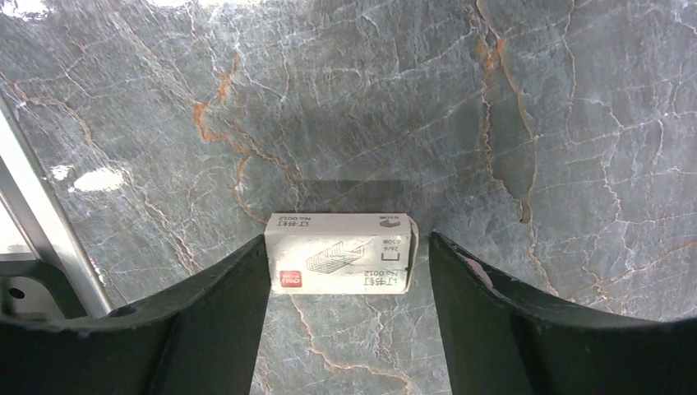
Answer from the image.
> If you measured the small white staple box with a tape, what would you get along its longest side in metres? Answer in JSON.
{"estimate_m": 0.056}
> How wide is the small white staple box, for grasping purposes in metres? Answer in JSON.
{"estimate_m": 0.031}
